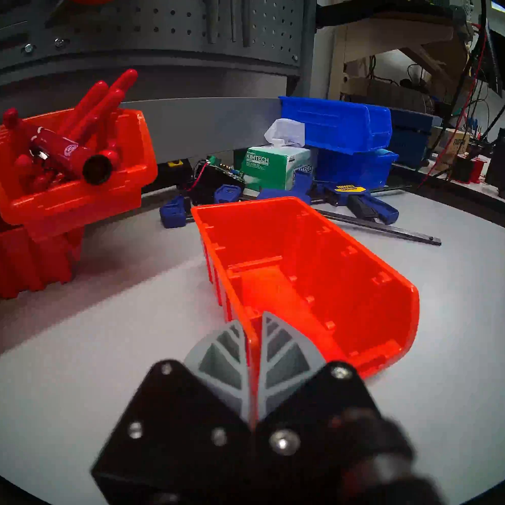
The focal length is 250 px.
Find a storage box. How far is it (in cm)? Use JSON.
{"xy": [344, 127], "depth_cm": 37.0}
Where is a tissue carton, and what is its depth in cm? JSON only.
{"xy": [267, 165], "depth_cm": 41.8}
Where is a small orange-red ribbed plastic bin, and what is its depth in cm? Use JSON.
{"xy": [281, 260], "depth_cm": 27.0}
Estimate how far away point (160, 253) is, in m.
0.28
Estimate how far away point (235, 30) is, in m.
0.33
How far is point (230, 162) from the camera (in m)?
0.47
